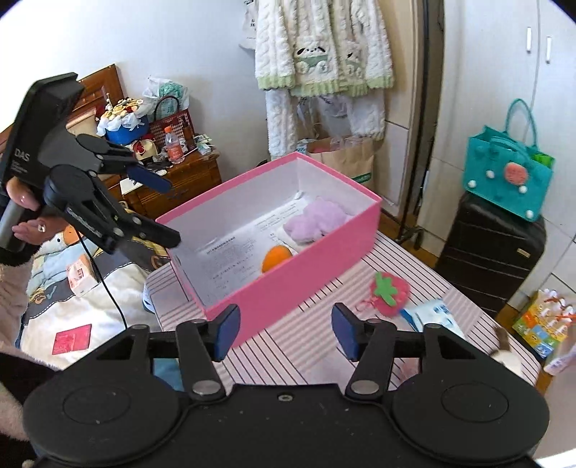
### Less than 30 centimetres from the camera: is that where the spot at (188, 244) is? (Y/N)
N

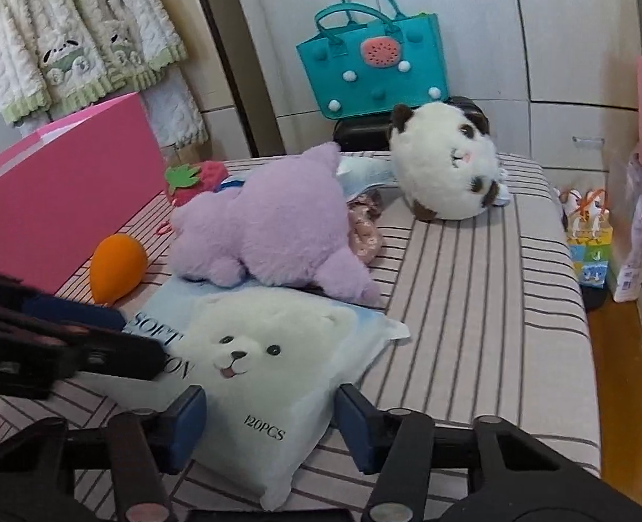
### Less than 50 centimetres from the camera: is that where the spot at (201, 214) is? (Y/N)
Y

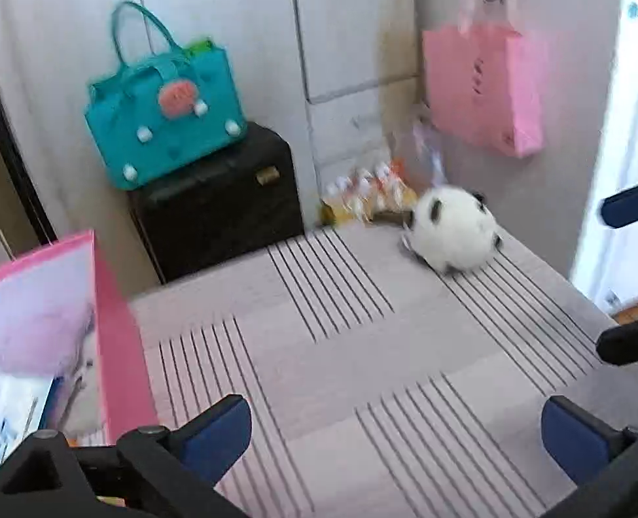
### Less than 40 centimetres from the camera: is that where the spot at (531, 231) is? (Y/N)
N

